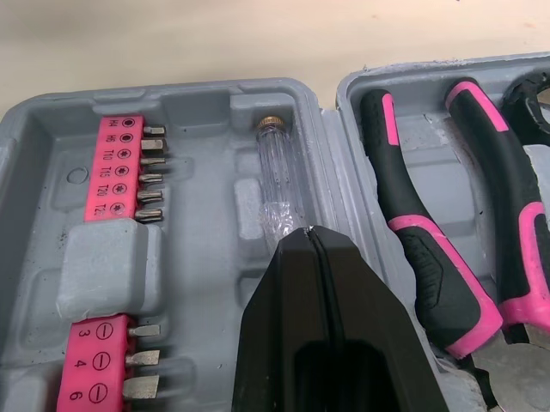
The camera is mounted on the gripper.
the spot at [190, 38]/the spot at [251, 203] farther from lens	spot at [190, 38]
the spot at [252, 299] camera range (cm)	7.2
the spot at [225, 55] distance from lens (cm)	17.4
the spot at [110, 124] distance from the spot at [251, 203] (cm)	6.5
the spot at [441, 154] distance to camera (cm)	13.2
depth to the spot at [110, 124] (cm)	13.1
